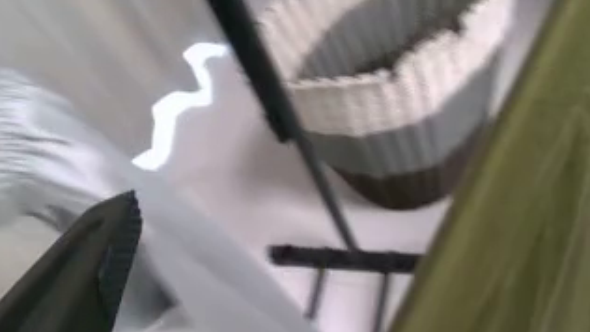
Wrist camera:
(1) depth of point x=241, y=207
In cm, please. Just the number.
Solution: 148.5
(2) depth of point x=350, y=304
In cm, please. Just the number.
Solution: 124.2
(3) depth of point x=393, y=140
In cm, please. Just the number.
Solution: 110.2
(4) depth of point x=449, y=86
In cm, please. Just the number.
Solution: 106.0
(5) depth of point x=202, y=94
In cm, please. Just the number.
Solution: 179.7
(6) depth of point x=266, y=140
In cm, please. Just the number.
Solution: 160.1
